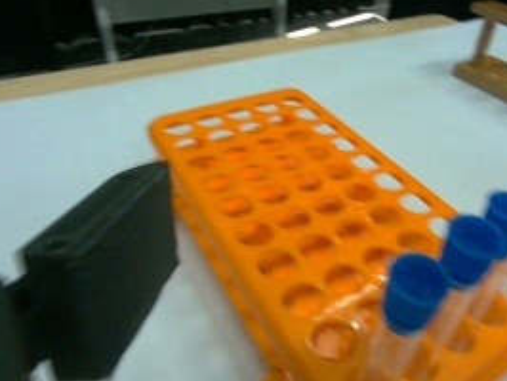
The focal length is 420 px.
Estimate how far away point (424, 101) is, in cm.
44.1
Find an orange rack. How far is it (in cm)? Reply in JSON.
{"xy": [302, 210], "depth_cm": 22.4}
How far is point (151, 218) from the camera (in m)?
0.081
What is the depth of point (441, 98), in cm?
45.2
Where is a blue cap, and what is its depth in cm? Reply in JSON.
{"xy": [477, 240], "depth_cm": 12.1}
